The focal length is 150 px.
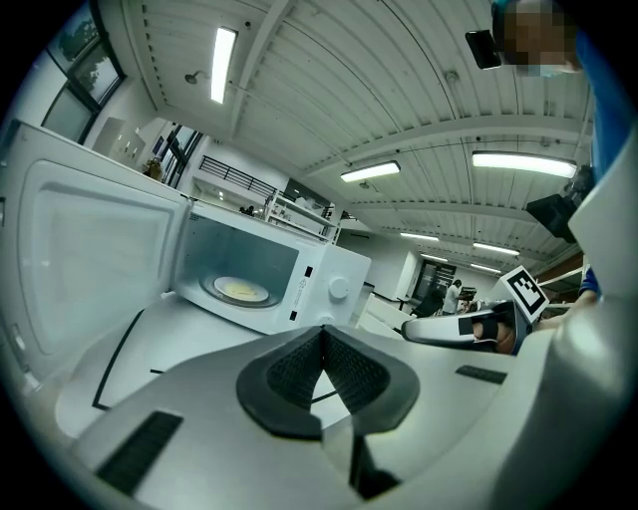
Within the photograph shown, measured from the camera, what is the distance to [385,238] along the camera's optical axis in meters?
5.049

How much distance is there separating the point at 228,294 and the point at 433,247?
5.679 meters

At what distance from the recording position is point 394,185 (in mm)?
2916

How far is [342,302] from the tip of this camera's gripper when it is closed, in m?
0.191

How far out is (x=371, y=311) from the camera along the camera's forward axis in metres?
1.063

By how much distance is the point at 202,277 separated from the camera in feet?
1.214

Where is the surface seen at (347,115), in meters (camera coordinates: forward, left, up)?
(1.627, -0.358, 1.886)

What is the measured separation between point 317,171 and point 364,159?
3.798 ft

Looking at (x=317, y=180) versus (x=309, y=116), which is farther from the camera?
(x=317, y=180)

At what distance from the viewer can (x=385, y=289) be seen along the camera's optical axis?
4.668 metres

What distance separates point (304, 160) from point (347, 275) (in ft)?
11.902

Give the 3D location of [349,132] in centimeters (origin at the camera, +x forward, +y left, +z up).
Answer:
(196.7, -43.8, 186.0)

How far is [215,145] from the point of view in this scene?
11.802ft

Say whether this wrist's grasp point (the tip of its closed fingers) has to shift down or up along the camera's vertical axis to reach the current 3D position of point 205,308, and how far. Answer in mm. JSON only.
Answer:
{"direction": "down", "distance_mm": 82}

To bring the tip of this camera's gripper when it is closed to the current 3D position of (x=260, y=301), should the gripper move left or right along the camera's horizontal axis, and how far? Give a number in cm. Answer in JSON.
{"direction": "left", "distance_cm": 16.6}

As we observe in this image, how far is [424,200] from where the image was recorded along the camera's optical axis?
2.972 m

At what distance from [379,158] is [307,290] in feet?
9.240

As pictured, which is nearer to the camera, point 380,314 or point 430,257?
point 380,314

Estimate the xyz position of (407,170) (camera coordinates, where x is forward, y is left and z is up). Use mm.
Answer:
(2291, -1538, 1456)

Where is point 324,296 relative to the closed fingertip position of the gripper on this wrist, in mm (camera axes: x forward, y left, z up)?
(177, 2, -34)

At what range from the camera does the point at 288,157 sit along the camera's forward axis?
321.7cm

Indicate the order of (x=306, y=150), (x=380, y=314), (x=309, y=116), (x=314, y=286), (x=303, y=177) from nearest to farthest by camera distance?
(x=314, y=286), (x=380, y=314), (x=309, y=116), (x=306, y=150), (x=303, y=177)

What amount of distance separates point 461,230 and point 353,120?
13.041ft

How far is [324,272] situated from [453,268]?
5.948 meters

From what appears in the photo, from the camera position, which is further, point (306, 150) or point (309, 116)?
point (306, 150)

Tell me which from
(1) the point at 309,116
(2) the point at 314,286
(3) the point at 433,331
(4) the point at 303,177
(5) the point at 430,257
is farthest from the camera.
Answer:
(5) the point at 430,257

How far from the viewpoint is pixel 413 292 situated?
470.6cm
